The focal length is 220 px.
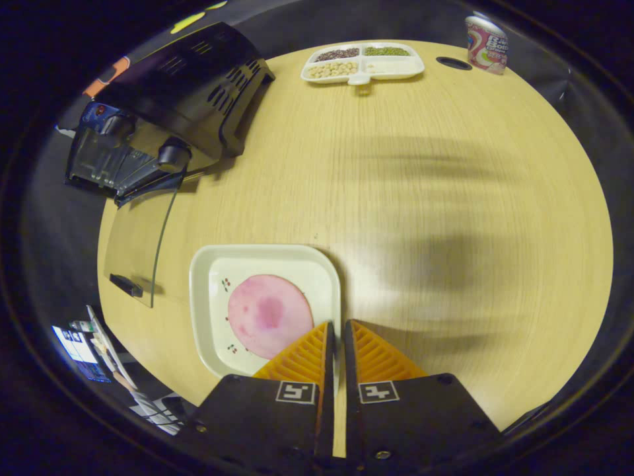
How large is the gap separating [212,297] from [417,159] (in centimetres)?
23.0

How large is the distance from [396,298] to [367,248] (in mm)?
45

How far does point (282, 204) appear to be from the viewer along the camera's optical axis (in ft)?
0.57

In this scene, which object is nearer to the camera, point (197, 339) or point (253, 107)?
point (197, 339)

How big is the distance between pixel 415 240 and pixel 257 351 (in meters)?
0.16

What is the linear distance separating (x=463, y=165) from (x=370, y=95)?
0.13m

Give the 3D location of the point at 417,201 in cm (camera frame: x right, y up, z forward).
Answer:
(7.1, 3.0, 13.7)

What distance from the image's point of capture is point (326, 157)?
16.8cm

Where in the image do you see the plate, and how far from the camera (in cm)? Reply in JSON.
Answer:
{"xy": [203, 291], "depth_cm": 17.9}

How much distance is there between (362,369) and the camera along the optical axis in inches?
3.19

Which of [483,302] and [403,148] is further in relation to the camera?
[403,148]

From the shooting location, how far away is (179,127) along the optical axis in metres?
0.12

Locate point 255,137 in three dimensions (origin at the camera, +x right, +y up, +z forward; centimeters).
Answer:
(-7.1, 12.6, 20.3)

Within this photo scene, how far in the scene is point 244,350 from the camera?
0.16 meters

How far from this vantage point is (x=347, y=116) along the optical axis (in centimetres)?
17.0

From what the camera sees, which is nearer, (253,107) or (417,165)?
(417,165)

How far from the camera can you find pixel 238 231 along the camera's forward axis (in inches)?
7.29

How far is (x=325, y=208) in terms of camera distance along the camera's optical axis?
0.16 m
